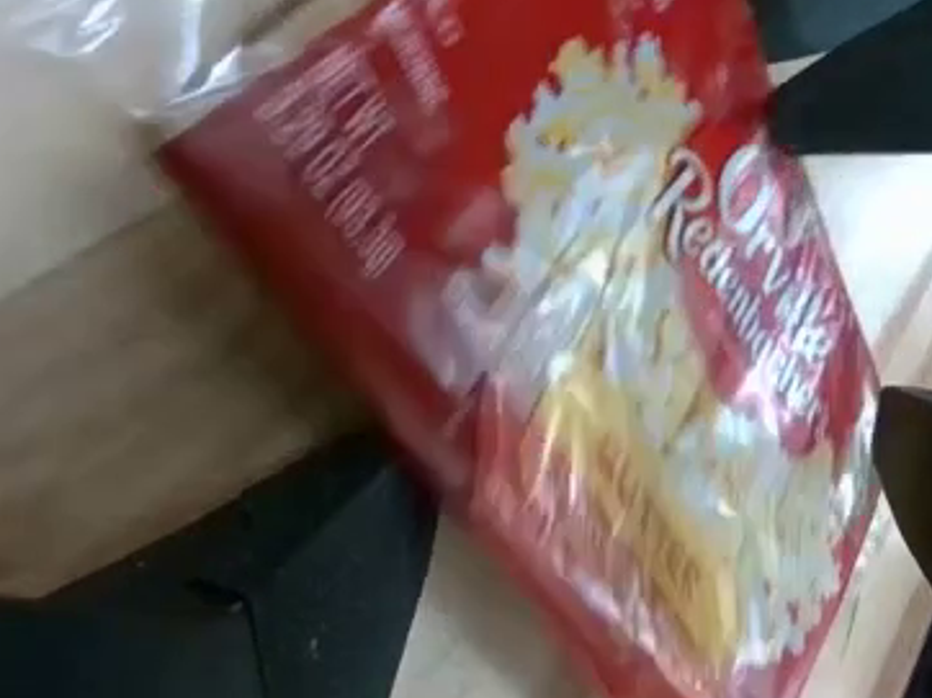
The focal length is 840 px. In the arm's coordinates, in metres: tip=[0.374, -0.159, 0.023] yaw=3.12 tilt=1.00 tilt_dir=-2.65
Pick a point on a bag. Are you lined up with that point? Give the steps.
Bag: pixel (621, 330)
Where the gripper would land if it went straight down: (603, 428)
Gap right in the picture ≈ 0.003 m
Gap up in the picture ≈ 0.013 m
Picture right, in the arm's axes = (cos(yaw), sin(yaw)) = (cos(3.12), sin(3.12)) = (-1.000, 0.022)
Picture up, in the arm's axes = (-sin(yaw), cos(yaw)) = (-0.022, -1.000)
Move = gap right × picture right + gap up × picture up = 0.003 × (-1.000, 0.022) + 0.013 × (-0.022, -1.000) = (-0.003, -0.013) m
Target = tip + move = (0.374, -0.159) + (-0.003, -0.013) = (0.371, -0.172) m
Length of the move = √((-0.003)² + (-0.013)²) = 0.013 m
Lined up (within 0.02 m)? 0.013 < 0.02, so yes
